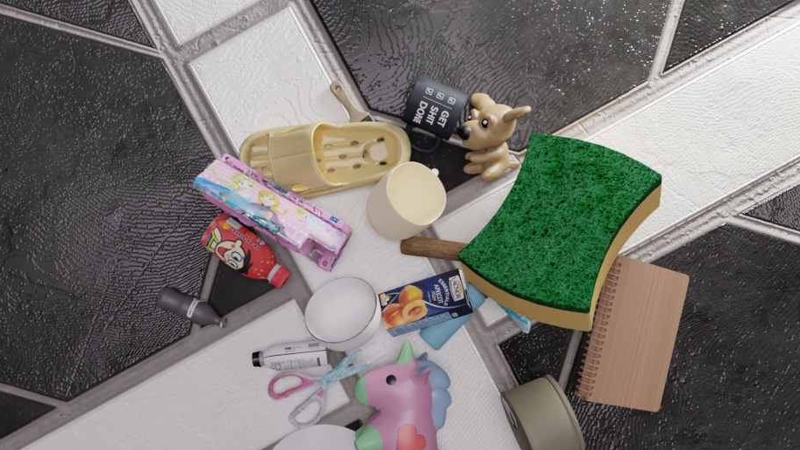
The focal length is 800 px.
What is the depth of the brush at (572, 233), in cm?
111.6
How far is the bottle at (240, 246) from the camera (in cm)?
120.3
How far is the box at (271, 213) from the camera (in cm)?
116.7
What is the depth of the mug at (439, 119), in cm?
119.0
